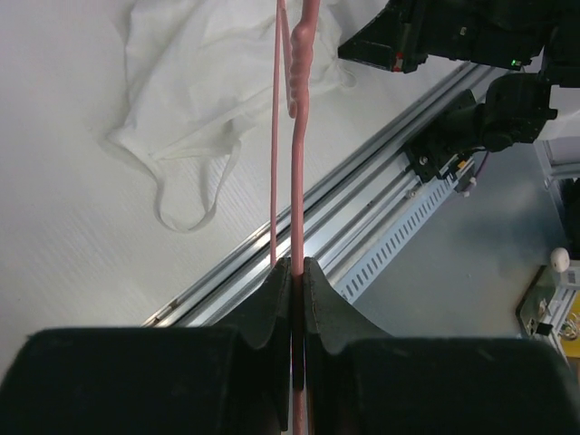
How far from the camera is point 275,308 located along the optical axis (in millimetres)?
88

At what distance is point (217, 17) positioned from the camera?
33.9 centimetres

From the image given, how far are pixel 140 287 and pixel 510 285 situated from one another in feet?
2.168

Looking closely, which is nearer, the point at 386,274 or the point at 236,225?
the point at 236,225

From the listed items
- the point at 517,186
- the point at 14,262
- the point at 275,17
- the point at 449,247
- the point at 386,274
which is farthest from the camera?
the point at 517,186

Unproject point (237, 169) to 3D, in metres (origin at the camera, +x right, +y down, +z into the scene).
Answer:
(-0.060, -0.051, 0.375)

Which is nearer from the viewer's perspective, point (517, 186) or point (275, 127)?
point (275, 127)

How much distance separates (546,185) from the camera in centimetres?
76.8

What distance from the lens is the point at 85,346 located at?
3.3cm

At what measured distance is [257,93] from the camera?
0.384 meters

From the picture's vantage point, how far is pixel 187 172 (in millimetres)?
346

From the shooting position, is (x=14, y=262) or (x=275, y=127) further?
(x=275, y=127)

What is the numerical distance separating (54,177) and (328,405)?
0.319 m

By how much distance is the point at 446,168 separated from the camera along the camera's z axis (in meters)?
0.561

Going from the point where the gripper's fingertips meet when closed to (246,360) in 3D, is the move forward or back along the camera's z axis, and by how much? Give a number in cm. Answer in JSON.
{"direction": "back", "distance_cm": 10.9}

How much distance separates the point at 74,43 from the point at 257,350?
351 millimetres

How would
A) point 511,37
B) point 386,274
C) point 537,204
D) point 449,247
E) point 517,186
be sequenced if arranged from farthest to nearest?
1. point 537,204
2. point 517,186
3. point 449,247
4. point 386,274
5. point 511,37

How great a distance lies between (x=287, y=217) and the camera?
1.343 feet

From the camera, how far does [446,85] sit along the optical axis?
577 millimetres

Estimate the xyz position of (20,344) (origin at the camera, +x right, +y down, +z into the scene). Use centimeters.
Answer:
(-21.5, 9.9, 27.5)

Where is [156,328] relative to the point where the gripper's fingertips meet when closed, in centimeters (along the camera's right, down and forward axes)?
(-1.4, -0.8, -11.5)

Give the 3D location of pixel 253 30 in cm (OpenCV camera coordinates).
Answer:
(-4.3, -19.6, 36.8)

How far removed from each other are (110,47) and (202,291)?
0.785 feet

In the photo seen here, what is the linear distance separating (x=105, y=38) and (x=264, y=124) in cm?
16.6

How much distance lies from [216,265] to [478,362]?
34.6cm

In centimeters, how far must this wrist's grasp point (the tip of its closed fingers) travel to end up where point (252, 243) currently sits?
24.0

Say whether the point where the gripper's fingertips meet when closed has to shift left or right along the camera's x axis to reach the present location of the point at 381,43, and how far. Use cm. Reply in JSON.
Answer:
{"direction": "right", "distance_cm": 10.0}
